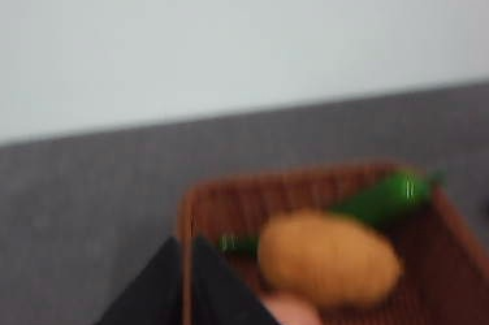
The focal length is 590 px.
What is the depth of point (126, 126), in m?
0.772
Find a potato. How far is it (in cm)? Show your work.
Pixel: (325, 258)
Edge pixels: (309, 299), (347, 219)
Apparent span = sqrt((347 - 309)**2 + (299 - 219)**2) = 89 px
True span ~ 6.0 cm
Distance from the camera = focal length * true span / apparent span = 590 * 6.0 / 89 = 39.8 cm
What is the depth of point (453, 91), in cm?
75.4
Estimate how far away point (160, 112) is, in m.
0.766
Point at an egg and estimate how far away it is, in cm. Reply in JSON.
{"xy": [290, 310], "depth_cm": 36.0}
